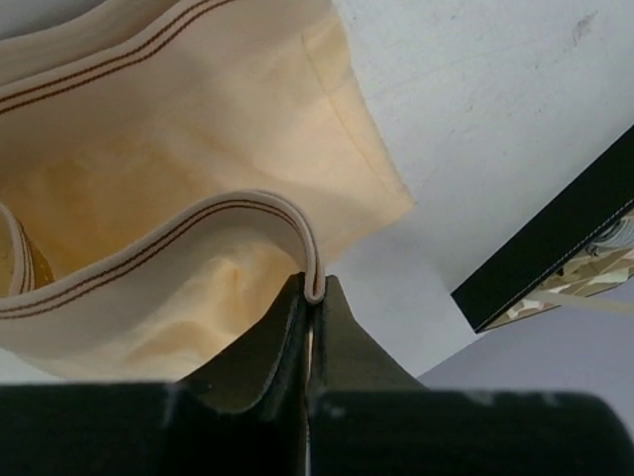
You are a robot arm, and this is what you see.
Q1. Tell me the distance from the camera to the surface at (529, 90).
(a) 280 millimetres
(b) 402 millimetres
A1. (a) 280 millimetres

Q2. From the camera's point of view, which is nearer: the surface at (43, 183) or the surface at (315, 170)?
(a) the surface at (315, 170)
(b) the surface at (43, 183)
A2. (b) the surface at (43, 183)

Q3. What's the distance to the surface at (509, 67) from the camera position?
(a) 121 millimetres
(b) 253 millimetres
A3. (b) 253 millimetres

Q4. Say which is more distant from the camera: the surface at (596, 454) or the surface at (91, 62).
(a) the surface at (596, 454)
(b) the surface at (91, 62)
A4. (b) the surface at (91, 62)

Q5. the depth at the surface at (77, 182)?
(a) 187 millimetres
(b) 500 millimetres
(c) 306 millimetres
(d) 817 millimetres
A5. (a) 187 millimetres

